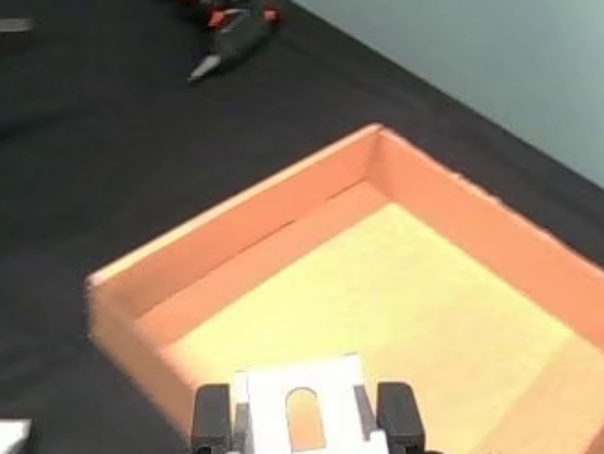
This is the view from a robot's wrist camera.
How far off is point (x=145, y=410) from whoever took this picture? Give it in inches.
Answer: Estimated at 12.4in.
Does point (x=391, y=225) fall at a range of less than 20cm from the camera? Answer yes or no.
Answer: No.
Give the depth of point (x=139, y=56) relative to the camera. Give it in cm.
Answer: Close to 50.9cm.
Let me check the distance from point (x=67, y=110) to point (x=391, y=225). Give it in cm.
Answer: My estimate is 21.4cm.
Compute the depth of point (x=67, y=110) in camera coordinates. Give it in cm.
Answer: Roughly 44.9cm.
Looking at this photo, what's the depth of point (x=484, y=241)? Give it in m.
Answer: 0.413m, roughly.
